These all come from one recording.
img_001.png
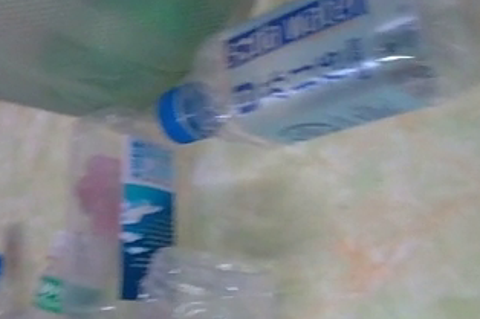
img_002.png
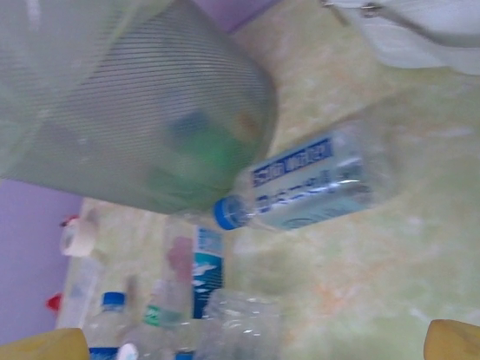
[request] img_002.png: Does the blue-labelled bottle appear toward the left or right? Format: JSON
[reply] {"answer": "right"}
